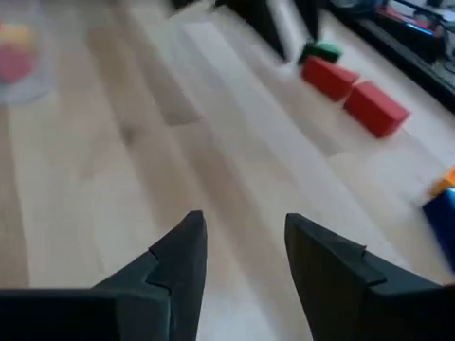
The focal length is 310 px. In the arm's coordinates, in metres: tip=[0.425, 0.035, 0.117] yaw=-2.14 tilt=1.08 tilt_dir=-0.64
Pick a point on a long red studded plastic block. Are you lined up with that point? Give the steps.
Long red studded plastic block: pixel (370, 105)
Spot straight below the gripper: (212, 320)
Offset right in the image ~ 0.166 m
Offset up in the image ~ 0.218 m
Image right, in the arm's axes = (cos(yaw), sin(yaw)) = (cos(-2.14), sin(-2.14)) = (-0.539, -0.842)
Image up, in the arm's axes = (-sin(yaw), cos(yaw)) = (0.842, -0.539)
Move = offset right * image right + offset up * image up = 0.166 * (-0.539, -0.842) + 0.218 * (0.842, -0.539) = (0.094, -0.257) m
Goal = tip + move = (0.425, 0.035) + (0.094, -0.257) = (0.519, -0.222) m
Distance to move = sqrt(0.094**2 + (-0.257)**2) = 0.274 m
Lined up (within 0.02 m)? 0.274 >= 0.02, so no
